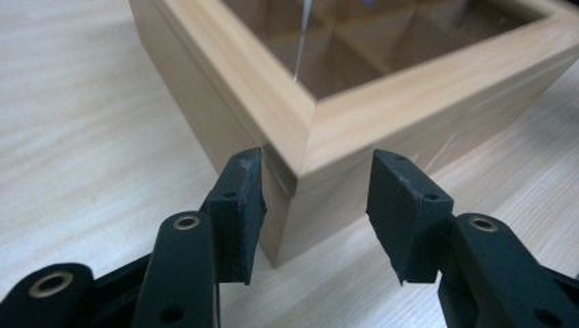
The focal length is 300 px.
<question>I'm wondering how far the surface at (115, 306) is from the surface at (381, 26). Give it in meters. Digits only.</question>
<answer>0.193</answer>
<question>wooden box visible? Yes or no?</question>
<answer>Yes</answer>
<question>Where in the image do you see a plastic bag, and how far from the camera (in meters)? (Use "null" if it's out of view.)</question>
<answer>null</answer>
